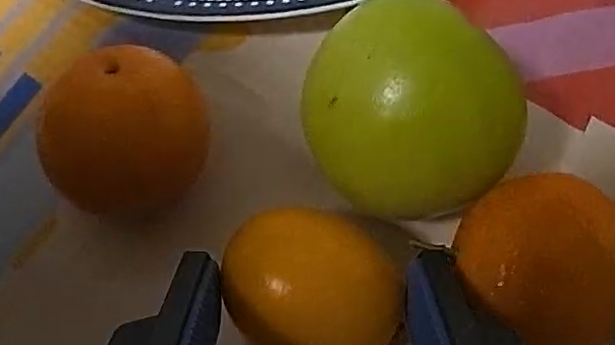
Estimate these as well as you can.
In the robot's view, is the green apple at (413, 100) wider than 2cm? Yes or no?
yes
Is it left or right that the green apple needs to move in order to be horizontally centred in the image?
left
